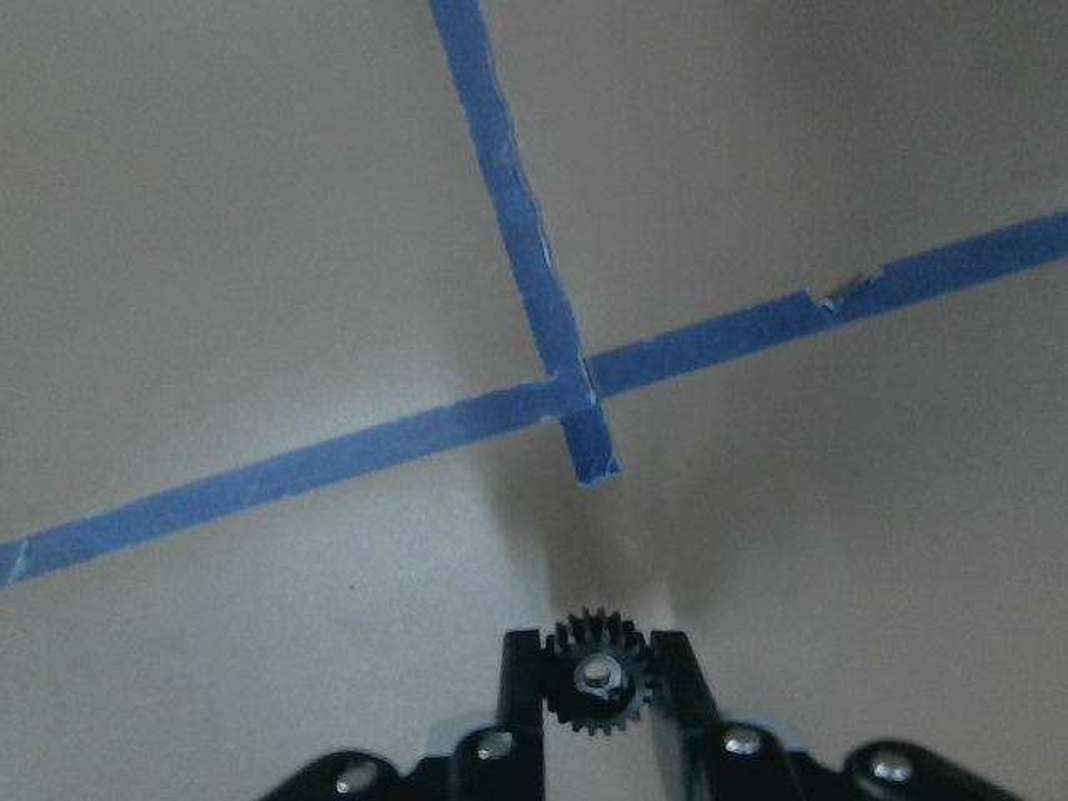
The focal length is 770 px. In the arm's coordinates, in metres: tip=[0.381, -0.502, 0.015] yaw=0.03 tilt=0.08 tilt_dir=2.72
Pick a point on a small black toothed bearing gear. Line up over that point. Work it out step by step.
Small black toothed bearing gear: pixel (598, 659)
Where the gripper would land: (596, 685)
Gap right in the image ≈ 0.000 m
Gap up in the image ≈ 0.009 m
Image right, in the arm's axes = (cos(yaw), sin(yaw)) = (cos(0.03), sin(0.03)) = (1.000, 0.030)
Image up, in the arm's axes = (-sin(yaw), cos(yaw)) = (-0.030, 1.000)
Move = gap right * image right + gap up * image up = 0.000 * (1.000, 0.030) + 0.009 * (-0.030, 1.000) = (0.000, 0.009) m
New position = tip + move = (0.381, -0.502) + (0.000, 0.009) = (0.381, -0.493) m
Length of the move = sqrt(0.000^2 + 0.009^2) = 0.009 m
Lined up before moving (within 0.02 m)? 0.009 < 0.02, so yes
